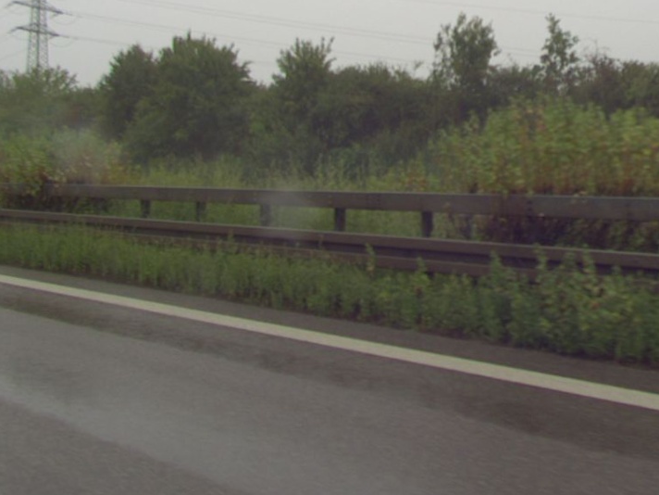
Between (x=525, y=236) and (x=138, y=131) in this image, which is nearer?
(x=525, y=236)

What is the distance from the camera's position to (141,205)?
43.1 feet

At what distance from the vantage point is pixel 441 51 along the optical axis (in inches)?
1722

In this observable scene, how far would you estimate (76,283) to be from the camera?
12.6 meters

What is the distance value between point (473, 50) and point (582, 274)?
36.6 meters

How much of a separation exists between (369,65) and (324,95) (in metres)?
4.36

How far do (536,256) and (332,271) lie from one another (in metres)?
2.51

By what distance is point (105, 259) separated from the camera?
12.5 metres

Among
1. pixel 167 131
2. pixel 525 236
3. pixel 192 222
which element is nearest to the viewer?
pixel 525 236

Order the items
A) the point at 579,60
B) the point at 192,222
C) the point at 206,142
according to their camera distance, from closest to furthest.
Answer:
the point at 192,222, the point at 579,60, the point at 206,142

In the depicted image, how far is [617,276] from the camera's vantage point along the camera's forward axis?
22.2ft

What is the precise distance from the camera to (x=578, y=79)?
123ft

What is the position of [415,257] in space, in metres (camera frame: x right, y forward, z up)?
(0.82, 8.78, -0.09)

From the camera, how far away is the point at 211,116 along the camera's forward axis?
57717mm

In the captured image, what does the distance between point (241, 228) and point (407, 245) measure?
2.49 meters

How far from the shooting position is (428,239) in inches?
335

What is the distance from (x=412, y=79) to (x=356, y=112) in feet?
11.5

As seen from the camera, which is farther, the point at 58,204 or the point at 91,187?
the point at 58,204

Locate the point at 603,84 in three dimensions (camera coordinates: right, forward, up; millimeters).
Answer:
(12078, 39185, 6886)

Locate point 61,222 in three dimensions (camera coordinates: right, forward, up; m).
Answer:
(-3.85, 14.19, 0.39)

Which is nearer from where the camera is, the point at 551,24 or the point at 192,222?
the point at 192,222

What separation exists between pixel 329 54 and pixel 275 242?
40.5 m

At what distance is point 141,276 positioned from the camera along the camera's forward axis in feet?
38.2
